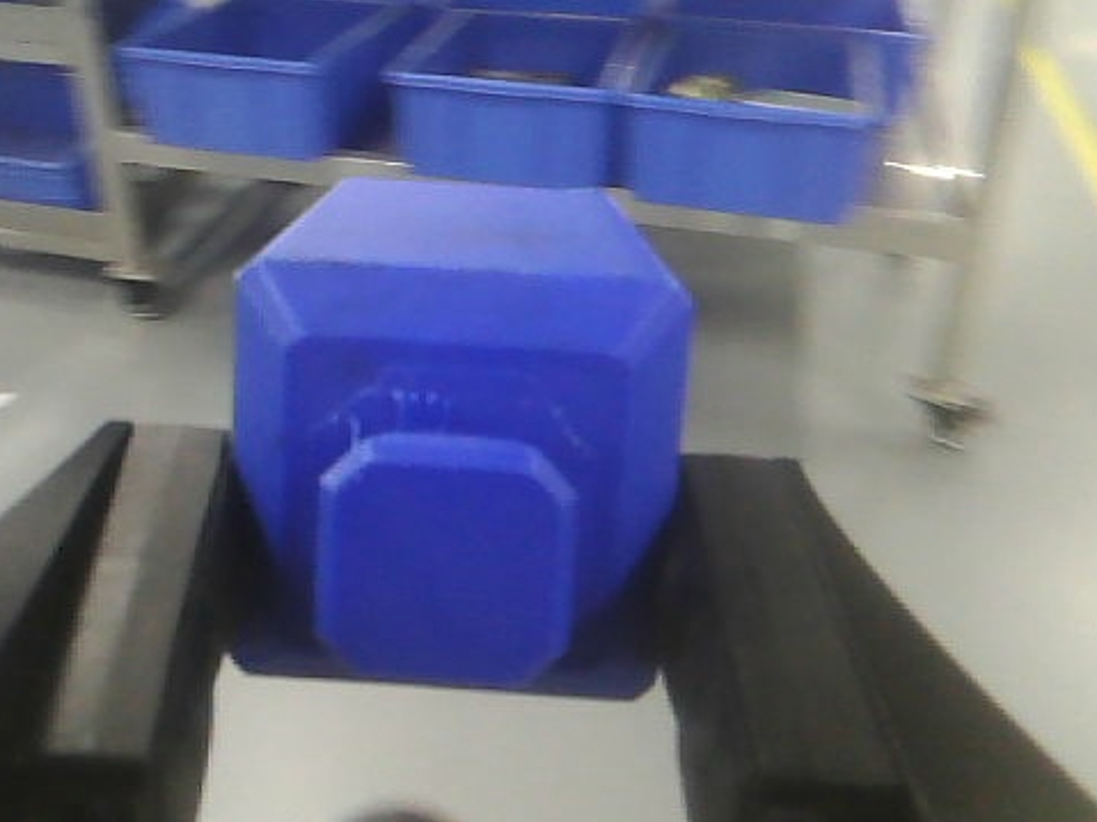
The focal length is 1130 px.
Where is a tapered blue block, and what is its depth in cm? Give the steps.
Location: (463, 374)
Edge pixels: (235, 419), (678, 446)
Size in pixels = √((678 - 235)² + (446 - 419)²) = 444 px
True size ≈ 4.2 cm
Distance from the camera = focal length · true size / size in pixels = 1130 · 4.2 / 444 = 10.7 cm
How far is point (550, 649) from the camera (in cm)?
9.7
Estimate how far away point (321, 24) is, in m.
2.103
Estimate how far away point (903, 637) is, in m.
0.086
